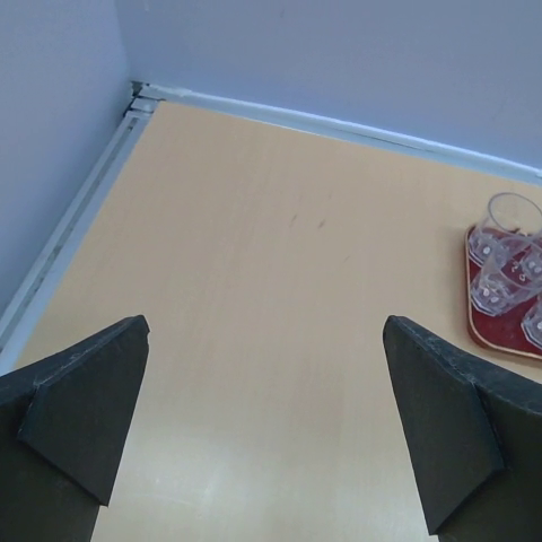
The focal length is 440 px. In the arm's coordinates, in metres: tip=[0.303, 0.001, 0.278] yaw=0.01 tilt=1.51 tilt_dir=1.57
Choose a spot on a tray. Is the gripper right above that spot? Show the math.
Tray: at (499, 333)
Spot straight below the gripper: (237, 483)
Gap right in the picture ≈ 0.269 m
Gap up in the picture ≈ 0.150 m
Picture right, in the arm's axes = (cos(yaw), sin(yaw)) = (cos(0.01), sin(0.01)) = (1.000, 0.010)
Picture up, in the arm's axes = (-sin(yaw), cos(yaw)) = (-0.010, 1.000)
Move = gap right × picture right + gap up × picture up = 0.269 × (1.000, 0.010) + 0.150 × (-0.010, 1.000) = (0.268, 0.153) m
Goal = tip + move = (0.303, 0.001) + (0.268, 0.153) = (0.571, 0.154) m
Length of the move = √(0.268² + 0.153²) = 0.309 m
Lined up (within 0.02 m)? 0.309 ≥ 0.02, so no
